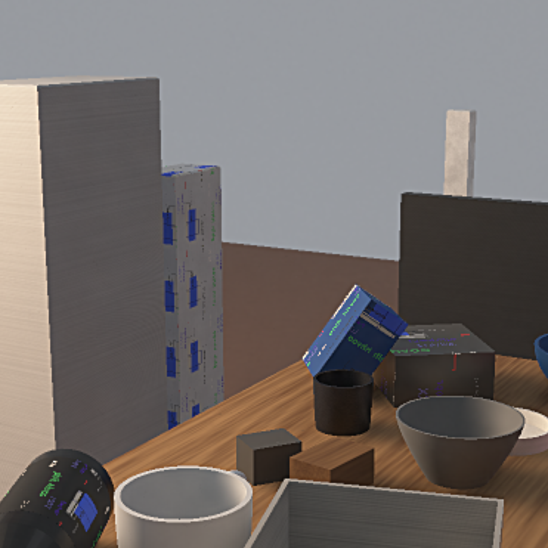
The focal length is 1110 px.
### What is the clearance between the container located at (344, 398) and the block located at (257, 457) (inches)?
3 inches

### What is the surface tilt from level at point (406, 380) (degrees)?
90 degrees

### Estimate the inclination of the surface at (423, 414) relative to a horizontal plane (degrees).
68 degrees

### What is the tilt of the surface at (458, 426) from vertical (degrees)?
27 degrees

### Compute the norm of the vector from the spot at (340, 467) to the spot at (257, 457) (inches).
3 inches

